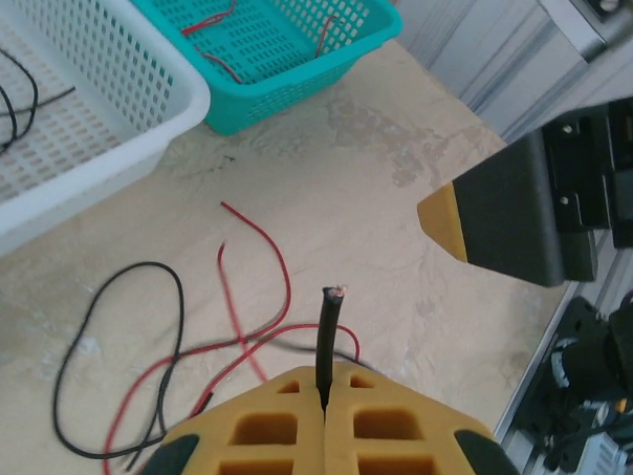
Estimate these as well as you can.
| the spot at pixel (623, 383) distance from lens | 360 mm |
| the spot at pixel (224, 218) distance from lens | 392 mm |
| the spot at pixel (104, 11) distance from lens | 337 mm |
